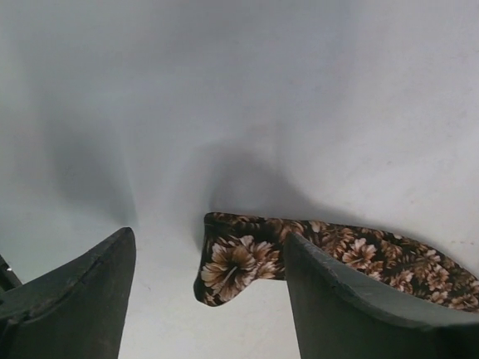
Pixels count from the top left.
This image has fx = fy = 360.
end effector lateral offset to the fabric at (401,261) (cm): right: 13
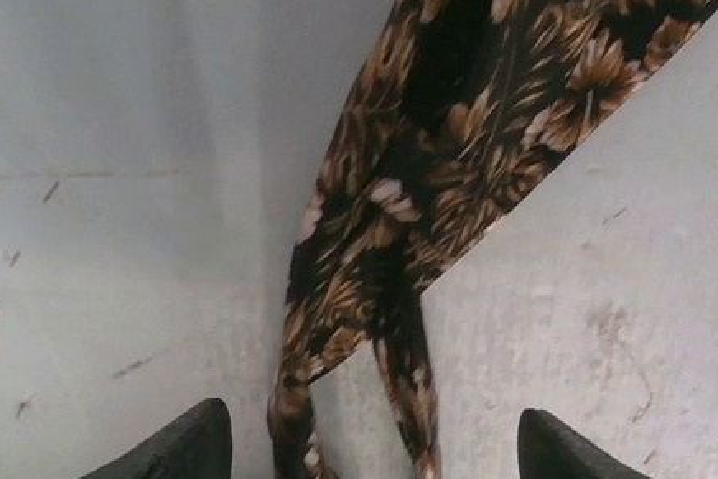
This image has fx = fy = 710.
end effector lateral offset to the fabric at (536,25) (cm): right: 3
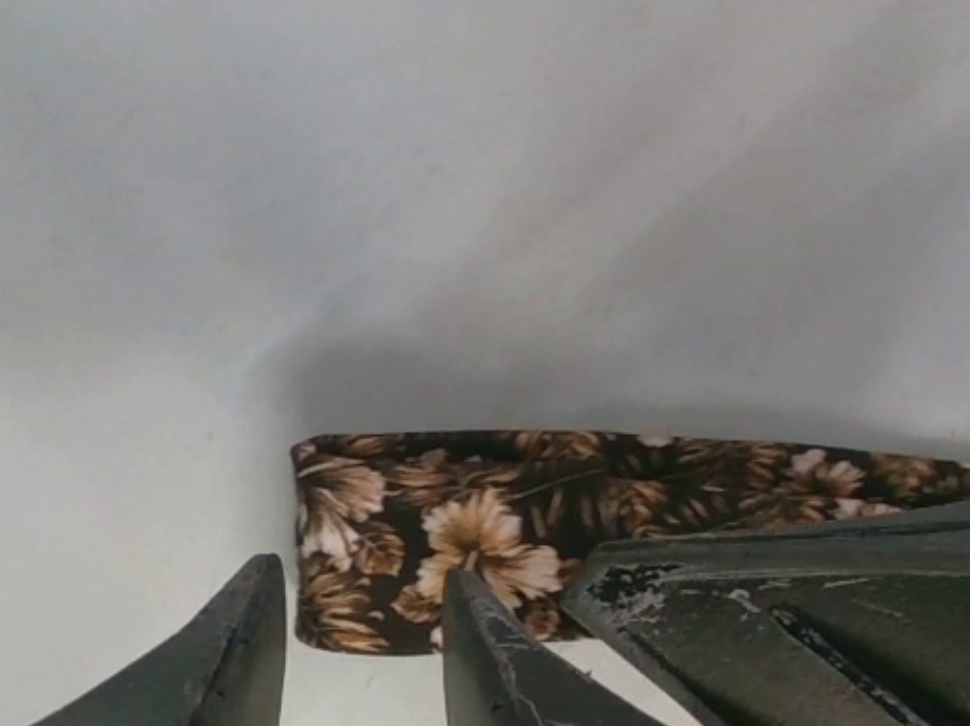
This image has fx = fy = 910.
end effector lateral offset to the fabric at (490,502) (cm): right: 3
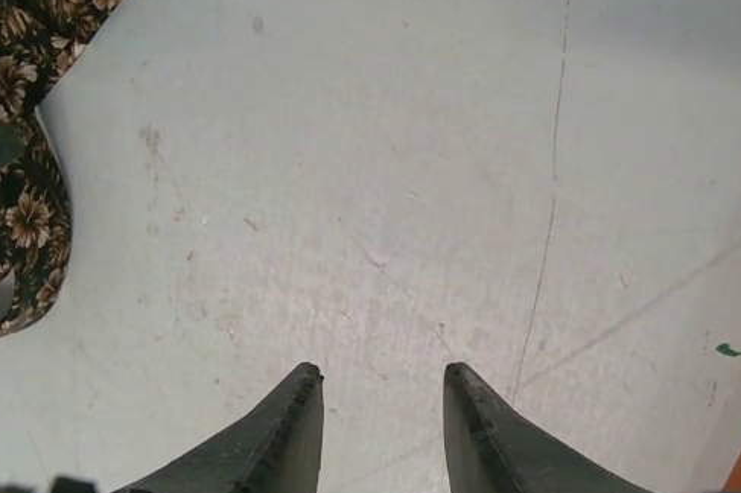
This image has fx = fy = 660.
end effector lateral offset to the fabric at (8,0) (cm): left: 14
